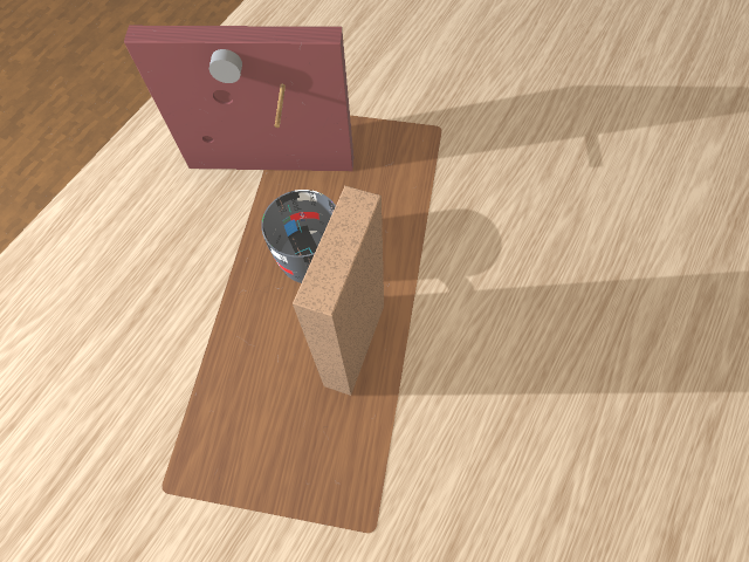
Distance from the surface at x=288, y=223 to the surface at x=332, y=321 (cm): 25.8 cm
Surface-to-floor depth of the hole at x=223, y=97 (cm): 0.3 cm
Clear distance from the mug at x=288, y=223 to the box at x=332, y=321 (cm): 1.1 cm
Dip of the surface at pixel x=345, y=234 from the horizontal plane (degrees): 0°
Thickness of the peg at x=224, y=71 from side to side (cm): 2.8 cm
